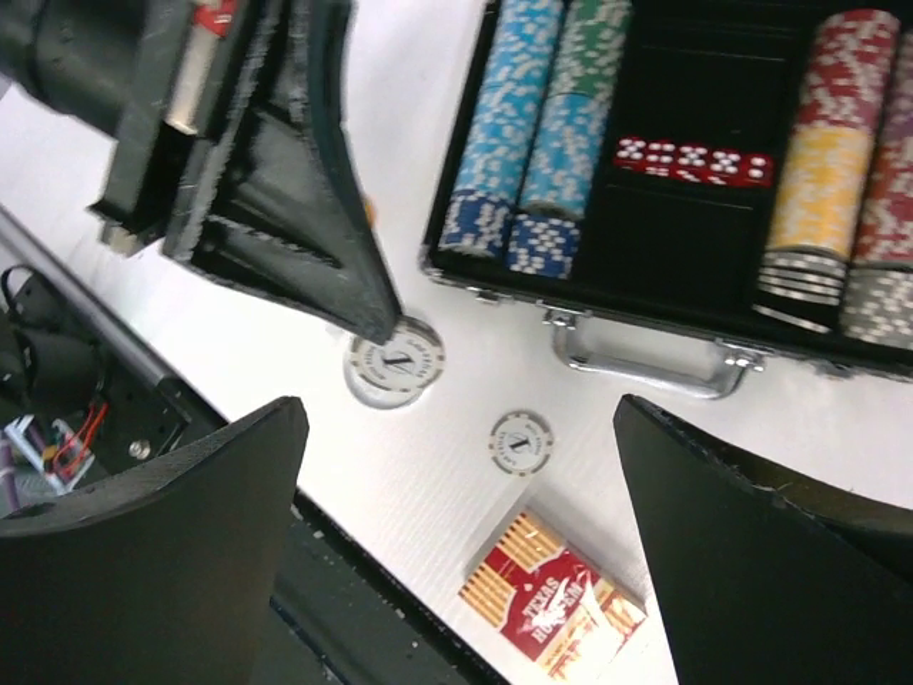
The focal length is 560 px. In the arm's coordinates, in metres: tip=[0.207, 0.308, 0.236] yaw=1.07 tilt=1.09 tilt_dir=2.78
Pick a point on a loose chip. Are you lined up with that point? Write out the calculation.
Loose chip: pixel (521, 441)
Spot straight below the gripper: (549, 433)
Offset right in the image: about -0.019 m
Offset up in the image: about -0.006 m
Image right, in the arm's axes = (cos(yaw), sin(yaw)) = (cos(1.07), sin(1.07)) = (0.480, 0.877)
Image up, in the arm's axes = (-sin(yaw), cos(yaw)) = (-0.877, 0.480)
Move = offset right * image right + offset up * image up = -0.019 * (0.480, 0.877) + (-0.006) * (-0.877, 0.480) = (-0.004, -0.020) m
Goal = tip + move = (0.207, 0.308) + (-0.004, -0.020) = (0.203, 0.288) m
Length of the move = sqrt((-0.004)^2 + (-0.020)^2) = 0.02040 m
Lined up (within 0.02 m)? 0.02040 >= 0.02, so no
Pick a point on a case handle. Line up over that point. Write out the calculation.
Case handle: pixel (644, 370)
Spot straight below the gripper: (549, 433)
Offset right in the image: about 0.059 m
Offset up in the image: about 0.036 m
Image right, in the arm's axes = (cos(yaw), sin(yaw)) = (cos(1.07), sin(1.07)) = (0.480, 0.877)
Image up, in the arm's axes = (-sin(yaw), cos(yaw)) = (-0.877, 0.480)
Move = offset right * image right + offset up * image up = 0.059 * (0.480, 0.877) + 0.036 * (-0.877, 0.480) = (-0.003, 0.069) m
Goal = tip + move = (0.207, 0.308) + (-0.003, 0.069) = (0.204, 0.377) m
Length of the move = sqrt((-0.003)^2 + 0.069^2) = 0.069 m
Lined up to begin with (within 0.02 m)? 0.069 >= 0.02, so no
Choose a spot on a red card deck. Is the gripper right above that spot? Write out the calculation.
Red card deck: pixel (551, 600)
Spot straight below the gripper: (549, 433)
Offset right in the image: about -0.001 m
Offset up in the image: about -0.098 m
Image right, in the arm's axes = (cos(yaw), sin(yaw)) = (cos(1.07), sin(1.07)) = (0.480, 0.877)
Image up, in the arm's axes = (-sin(yaw), cos(yaw)) = (-0.877, 0.480)
Move = offset right * image right + offset up * image up = -0.001 * (0.480, 0.877) + (-0.098) * (-0.877, 0.480) = (0.085, -0.048) m
Goal = tip + move = (0.207, 0.308) + (0.085, -0.048) = (0.292, 0.260) m
Length of the move = sqrt(0.085^2 + (-0.048)^2) = 0.098 m
Lined up (within 0.02 m)? 0.098 >= 0.02, so no
